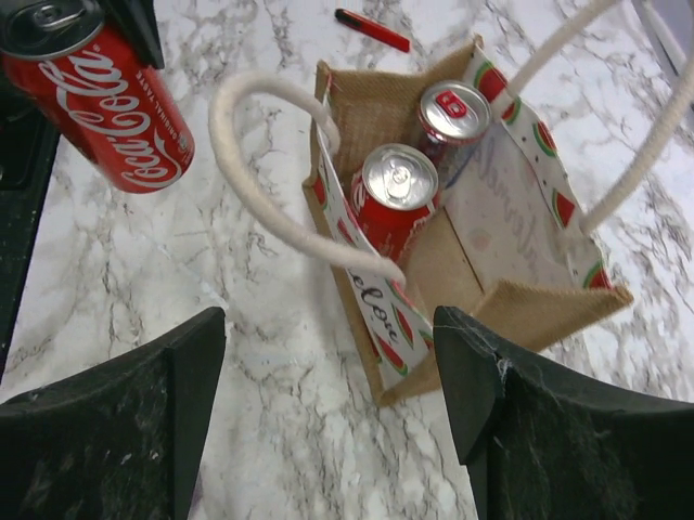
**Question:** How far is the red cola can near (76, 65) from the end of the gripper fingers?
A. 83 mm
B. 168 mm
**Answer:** B

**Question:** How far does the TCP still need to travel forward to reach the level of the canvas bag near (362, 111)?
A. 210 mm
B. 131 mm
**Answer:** A

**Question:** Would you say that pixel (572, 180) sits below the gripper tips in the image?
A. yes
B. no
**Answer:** B

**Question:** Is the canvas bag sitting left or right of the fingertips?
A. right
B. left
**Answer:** A

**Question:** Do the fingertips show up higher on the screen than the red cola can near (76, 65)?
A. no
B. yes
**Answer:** A

